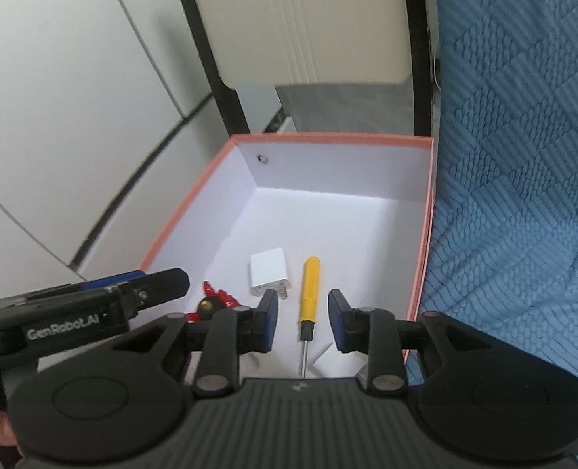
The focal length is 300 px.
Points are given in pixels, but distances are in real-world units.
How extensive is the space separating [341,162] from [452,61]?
8.42 inches

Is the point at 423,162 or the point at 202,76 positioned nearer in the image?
the point at 423,162

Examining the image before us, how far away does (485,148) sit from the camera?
31.7 cm

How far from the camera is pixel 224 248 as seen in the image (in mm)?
483

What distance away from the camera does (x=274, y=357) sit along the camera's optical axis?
0.36 m

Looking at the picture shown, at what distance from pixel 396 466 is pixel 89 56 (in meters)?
0.59

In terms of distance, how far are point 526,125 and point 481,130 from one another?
0.211 feet

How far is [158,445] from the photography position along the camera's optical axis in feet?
0.12

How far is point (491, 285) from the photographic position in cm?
30.9

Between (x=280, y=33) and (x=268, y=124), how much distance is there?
48.7cm

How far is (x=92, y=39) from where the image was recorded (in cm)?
34.4

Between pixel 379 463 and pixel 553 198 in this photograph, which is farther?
pixel 553 198

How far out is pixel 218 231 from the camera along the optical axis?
0.47 metres

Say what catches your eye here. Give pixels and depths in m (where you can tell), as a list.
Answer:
- white plug charger (268, 273)
- red toy (216, 298)
- yellow-handled screwdriver (310, 288)
- blue quilted cover (519, 176): 0.312 m

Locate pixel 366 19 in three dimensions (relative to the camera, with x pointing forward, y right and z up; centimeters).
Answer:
(28.7, 9.2, 26.5)

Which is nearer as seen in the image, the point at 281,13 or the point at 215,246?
the point at 281,13

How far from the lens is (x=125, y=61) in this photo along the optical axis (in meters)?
0.42

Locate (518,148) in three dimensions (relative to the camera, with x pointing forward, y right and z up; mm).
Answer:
(290, 295, 111)
